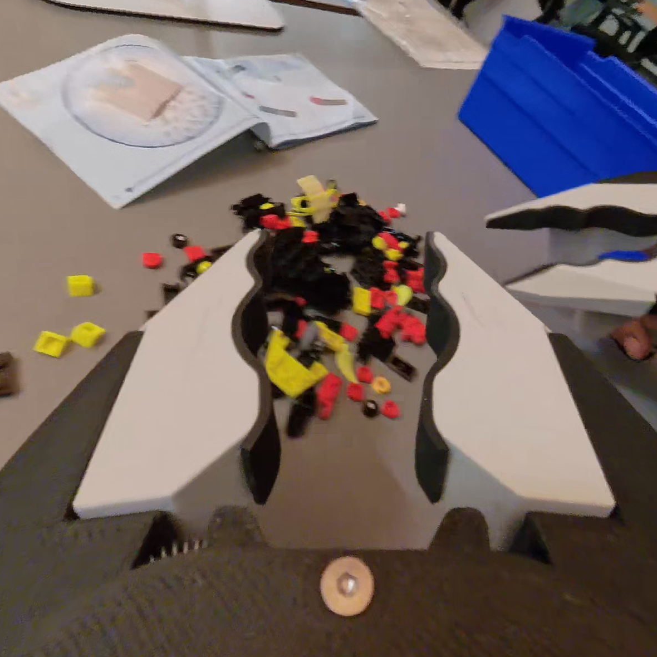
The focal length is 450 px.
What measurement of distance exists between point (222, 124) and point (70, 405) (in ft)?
0.726

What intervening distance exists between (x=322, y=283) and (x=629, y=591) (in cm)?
18.9

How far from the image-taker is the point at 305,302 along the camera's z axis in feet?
0.757

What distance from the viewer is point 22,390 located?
169 mm

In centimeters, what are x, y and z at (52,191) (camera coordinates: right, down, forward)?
(-13.1, -6.7, 21.8)

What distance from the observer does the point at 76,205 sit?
0.219 m

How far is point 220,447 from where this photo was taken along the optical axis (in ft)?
0.239

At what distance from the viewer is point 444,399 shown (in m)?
0.078

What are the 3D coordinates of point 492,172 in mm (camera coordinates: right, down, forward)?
(161, -154, 412)

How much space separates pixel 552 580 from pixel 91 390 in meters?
0.076

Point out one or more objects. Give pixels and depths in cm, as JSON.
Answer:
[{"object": "blue bin", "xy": [602, 116], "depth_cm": 34.3}]

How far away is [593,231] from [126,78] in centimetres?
28.6

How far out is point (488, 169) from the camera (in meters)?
0.414

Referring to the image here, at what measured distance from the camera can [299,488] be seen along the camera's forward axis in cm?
18.6

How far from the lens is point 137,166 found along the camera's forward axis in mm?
236
